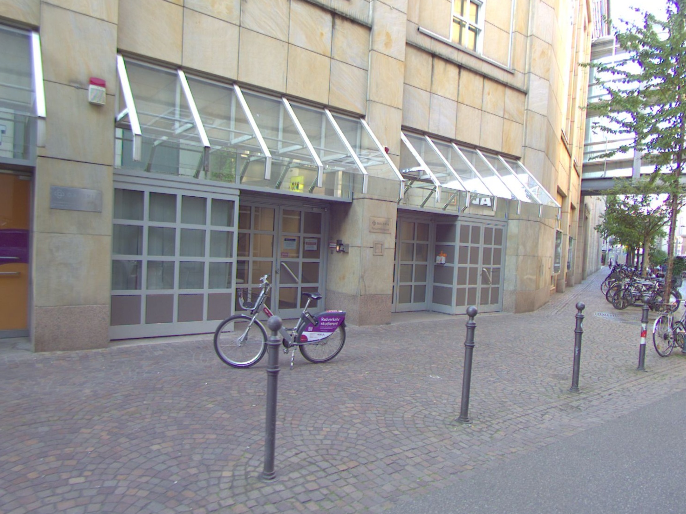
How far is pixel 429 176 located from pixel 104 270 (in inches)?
268

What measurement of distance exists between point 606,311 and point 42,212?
13369 millimetres

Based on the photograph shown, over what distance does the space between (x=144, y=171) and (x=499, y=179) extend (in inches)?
335

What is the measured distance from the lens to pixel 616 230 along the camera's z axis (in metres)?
29.9

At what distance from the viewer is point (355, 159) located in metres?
7.53

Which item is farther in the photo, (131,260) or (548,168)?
(548,168)

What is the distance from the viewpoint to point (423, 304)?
38.1ft

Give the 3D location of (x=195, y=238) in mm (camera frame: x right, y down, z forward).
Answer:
(-2363, -284, 7301)

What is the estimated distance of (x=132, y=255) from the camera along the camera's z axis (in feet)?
21.5

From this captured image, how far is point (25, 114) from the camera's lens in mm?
4600

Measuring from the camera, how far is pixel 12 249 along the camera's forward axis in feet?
20.6

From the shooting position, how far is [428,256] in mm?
11631

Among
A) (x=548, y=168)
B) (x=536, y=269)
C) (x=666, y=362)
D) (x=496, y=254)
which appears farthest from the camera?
(x=548, y=168)

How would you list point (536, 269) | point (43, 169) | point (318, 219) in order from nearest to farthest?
1. point (43, 169)
2. point (318, 219)
3. point (536, 269)

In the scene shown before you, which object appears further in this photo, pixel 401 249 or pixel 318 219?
pixel 401 249

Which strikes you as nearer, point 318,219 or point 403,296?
point 318,219

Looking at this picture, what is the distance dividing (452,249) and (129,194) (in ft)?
23.9

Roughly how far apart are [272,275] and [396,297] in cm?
458

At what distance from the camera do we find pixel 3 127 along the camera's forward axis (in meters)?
4.57

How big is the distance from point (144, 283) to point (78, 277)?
1031mm

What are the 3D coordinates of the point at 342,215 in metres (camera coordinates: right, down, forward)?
(-0.02, -0.80, 9.20)

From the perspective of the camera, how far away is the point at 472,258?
11.5 metres

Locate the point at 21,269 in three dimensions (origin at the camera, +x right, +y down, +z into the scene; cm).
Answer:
(-454, 16, 633)
